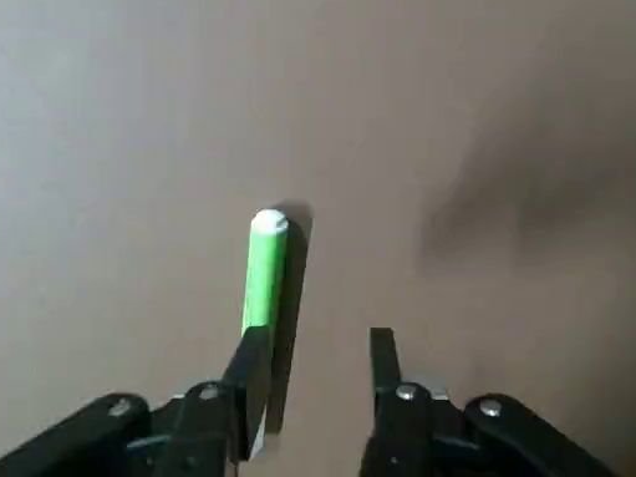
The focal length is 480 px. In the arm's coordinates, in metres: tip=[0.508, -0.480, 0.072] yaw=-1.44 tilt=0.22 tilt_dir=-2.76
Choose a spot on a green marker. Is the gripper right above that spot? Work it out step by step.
Green marker: pixel (265, 279)
Going straight down, the gripper lands at: (320, 254)
Gap right in the image ≈ -0.024 m
Gap up in the image ≈ -0.006 m
Image right, in the arm's axes = (cos(yaw), sin(yaw)) = (cos(-1.44), sin(-1.44)) = (0.130, -0.991)
Image up, in the arm's axes = (-sin(yaw), cos(yaw)) = (0.991, 0.130)
Move = gap right × image right + gap up × image up = -0.024 × (0.130, -0.991) + (-0.006) × (0.991, 0.130) = (-0.009, 0.023) m
Target = tip + move = (0.508, -0.480) + (-0.009, 0.023) = (0.499, -0.457) m
Distance to move = √((-0.009)² + 0.023²) = 0.025 m
Lined up (within 0.02 m)? 0.025 ≥ 0.02, so no
